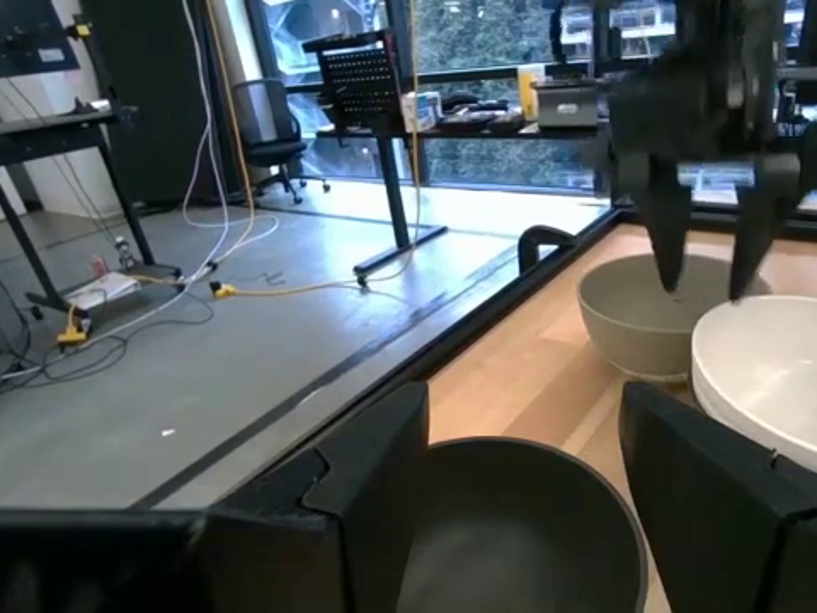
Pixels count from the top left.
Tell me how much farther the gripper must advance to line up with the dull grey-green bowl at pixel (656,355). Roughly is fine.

Approx. 27 cm.

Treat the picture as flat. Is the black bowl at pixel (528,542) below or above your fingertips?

Below.

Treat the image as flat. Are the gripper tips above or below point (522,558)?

Above.

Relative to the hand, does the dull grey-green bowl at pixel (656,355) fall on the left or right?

Right.

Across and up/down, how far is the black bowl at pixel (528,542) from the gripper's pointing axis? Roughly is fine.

2 cm to the right, 16 cm down.

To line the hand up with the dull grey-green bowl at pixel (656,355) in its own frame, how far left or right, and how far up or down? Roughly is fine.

12 cm to the right, 11 cm down.

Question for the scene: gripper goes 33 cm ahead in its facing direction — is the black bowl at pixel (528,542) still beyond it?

No.

